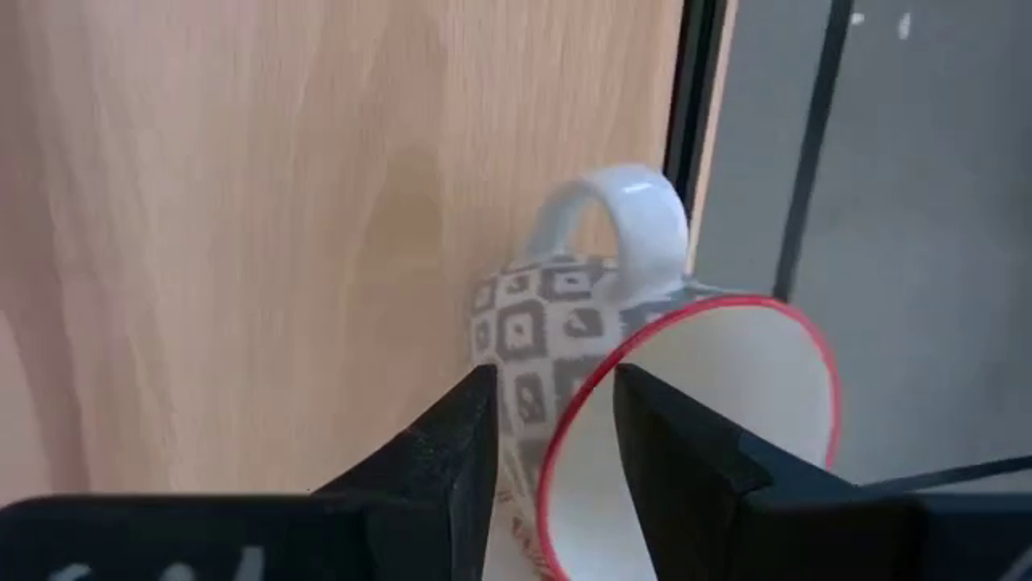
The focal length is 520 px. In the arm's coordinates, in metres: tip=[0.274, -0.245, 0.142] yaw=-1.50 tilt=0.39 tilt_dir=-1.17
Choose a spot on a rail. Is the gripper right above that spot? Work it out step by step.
Rail: pixel (697, 97)
Where the gripper would land: (534, 355)
Gap right in the image ≈ 0.126 m
Gap up in the image ≈ 0.075 m
Image right, in the arm's axes = (cos(yaw), sin(yaw)) = (cos(-1.50), sin(-1.50)) = (0.071, -0.997)
Image up, in the arm's axes = (-sin(yaw), cos(yaw)) = (0.997, 0.071)
Move = gap right × image right + gap up × image up = 0.126 × (0.071, -0.997) + 0.075 × (0.997, 0.071) = (0.084, -0.120) m
New position = tip + move = (0.274, -0.245) + (0.084, -0.120) = (0.358, -0.365) m
Length of the move = √(0.084² + (-0.120)²) = 0.146 m
Lined up (within 0.02 m)? 0.146 ≥ 0.02, so no
